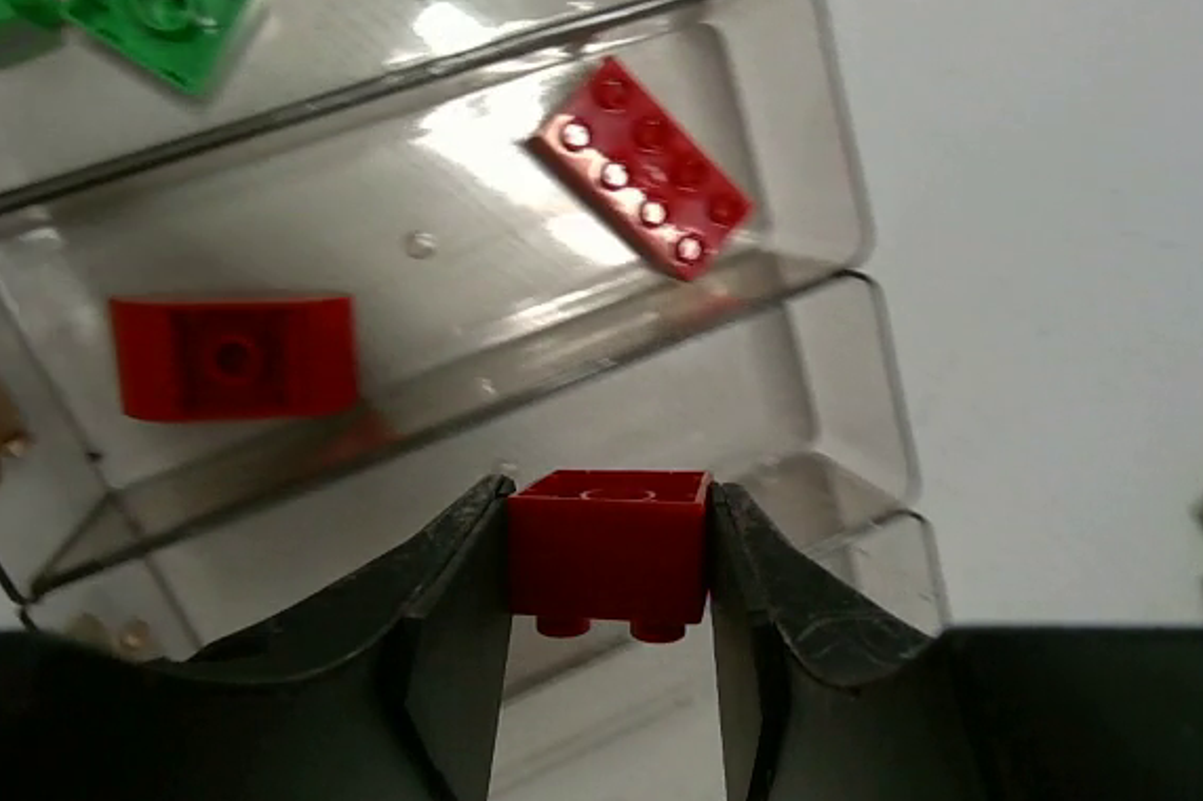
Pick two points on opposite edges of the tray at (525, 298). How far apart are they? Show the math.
Physical span ≈ 25.9 cm
Edge pixels: (52, 394), (849, 140)
Apparent span = √((849 - 52)² + (394 - 140)²) = 836 px
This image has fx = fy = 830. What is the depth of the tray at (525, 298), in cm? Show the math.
Depth = focal length × physical span / apparent span = 830 × 25.9 / 836 = 25.7 cm
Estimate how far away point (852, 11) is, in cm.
27.4
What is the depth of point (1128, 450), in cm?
35.9
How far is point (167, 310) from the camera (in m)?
0.213
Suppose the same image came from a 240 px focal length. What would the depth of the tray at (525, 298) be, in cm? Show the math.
Depth = focal length × physical span / apparent span = 240 × 25.9 / 836 = 7.4 cm
